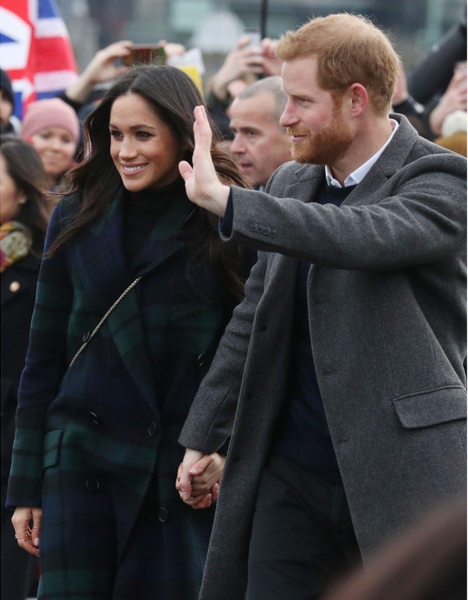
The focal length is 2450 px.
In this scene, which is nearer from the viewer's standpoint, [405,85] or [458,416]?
[458,416]

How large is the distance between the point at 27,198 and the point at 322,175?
18.2 feet

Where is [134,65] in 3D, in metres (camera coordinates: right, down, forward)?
(-0.34, -0.80, 8.37)

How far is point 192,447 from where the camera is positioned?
7.26 m

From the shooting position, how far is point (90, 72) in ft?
53.3

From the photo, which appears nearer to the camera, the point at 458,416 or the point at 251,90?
the point at 458,416

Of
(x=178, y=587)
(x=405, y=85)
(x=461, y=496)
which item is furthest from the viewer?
(x=405, y=85)

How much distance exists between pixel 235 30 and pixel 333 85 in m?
54.8

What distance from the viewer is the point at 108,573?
7.86 metres

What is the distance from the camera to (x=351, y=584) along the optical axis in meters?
2.31

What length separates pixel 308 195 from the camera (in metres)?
6.79

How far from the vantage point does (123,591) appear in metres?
7.77

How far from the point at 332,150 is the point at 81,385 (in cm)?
180

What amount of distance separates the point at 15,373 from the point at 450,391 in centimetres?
592

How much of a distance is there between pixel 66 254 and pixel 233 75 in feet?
25.7

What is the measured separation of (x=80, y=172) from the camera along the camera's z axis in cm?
823

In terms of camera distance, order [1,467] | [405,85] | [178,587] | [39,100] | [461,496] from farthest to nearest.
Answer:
[39,100], [405,85], [1,467], [178,587], [461,496]

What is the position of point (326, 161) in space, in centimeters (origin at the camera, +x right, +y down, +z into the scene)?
(25, -37, 648)

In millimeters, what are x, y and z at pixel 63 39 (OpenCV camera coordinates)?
(-1276, -1942, 18312)

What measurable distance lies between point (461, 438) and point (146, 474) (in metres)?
1.96

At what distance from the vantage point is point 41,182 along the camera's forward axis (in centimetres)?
1220

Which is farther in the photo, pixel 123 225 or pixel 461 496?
pixel 123 225

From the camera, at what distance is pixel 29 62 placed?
59.6 feet
